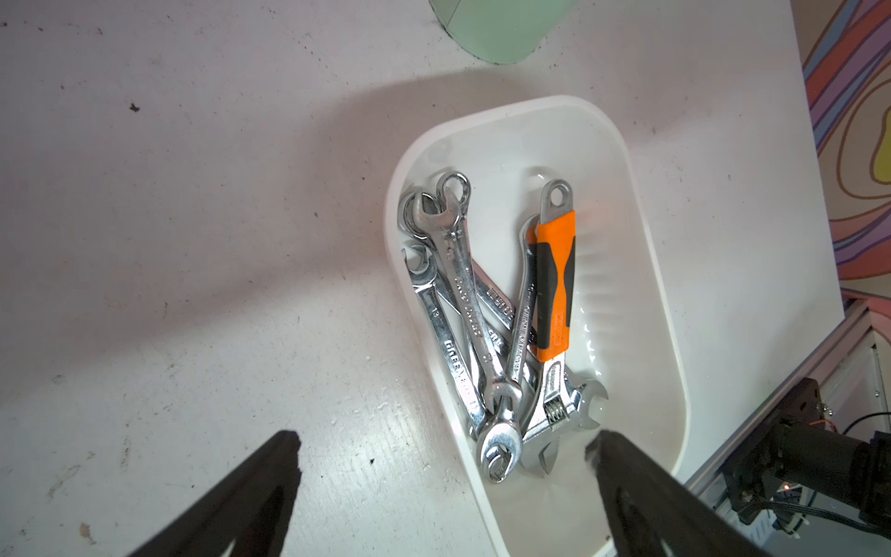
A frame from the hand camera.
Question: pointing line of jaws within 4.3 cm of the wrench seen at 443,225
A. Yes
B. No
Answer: A

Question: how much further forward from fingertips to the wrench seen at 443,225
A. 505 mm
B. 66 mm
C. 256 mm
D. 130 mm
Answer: D

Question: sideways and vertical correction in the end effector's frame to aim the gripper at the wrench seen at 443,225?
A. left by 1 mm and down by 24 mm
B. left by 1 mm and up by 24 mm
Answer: B

